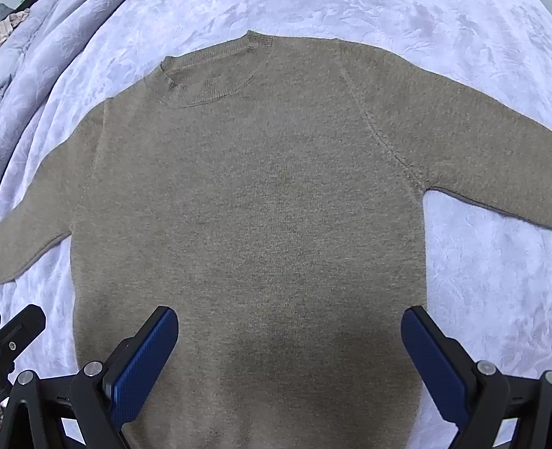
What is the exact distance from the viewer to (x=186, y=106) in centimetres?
30.1

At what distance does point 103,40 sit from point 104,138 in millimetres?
264

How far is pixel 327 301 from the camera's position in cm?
22.8

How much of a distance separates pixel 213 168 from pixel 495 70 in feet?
1.214

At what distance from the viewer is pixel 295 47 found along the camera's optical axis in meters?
0.277

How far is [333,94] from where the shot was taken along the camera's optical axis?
0.267 meters

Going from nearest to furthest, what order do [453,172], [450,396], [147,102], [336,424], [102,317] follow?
[450,396]
[336,424]
[453,172]
[102,317]
[147,102]

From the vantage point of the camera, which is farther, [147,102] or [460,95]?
[147,102]

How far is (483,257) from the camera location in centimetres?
21.0

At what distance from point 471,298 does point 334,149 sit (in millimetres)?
195

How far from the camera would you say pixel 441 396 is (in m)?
0.066

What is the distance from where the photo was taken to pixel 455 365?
6.4 centimetres

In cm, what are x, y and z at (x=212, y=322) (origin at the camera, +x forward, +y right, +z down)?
(24.2, -5.9, 9.1)

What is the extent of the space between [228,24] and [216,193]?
0.801 ft

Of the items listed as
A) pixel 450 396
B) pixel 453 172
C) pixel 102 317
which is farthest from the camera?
pixel 102 317

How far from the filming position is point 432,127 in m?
0.243

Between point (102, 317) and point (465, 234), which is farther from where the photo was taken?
point (102, 317)

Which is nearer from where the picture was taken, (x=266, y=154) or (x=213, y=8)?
(x=266, y=154)

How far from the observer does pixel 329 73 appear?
0.270 m

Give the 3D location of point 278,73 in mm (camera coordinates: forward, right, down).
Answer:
(281, 1, -171)

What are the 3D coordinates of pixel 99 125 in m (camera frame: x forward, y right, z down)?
(0.322, -0.254, -0.143)

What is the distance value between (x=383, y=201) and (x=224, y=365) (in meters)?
0.209

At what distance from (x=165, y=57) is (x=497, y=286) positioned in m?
0.481
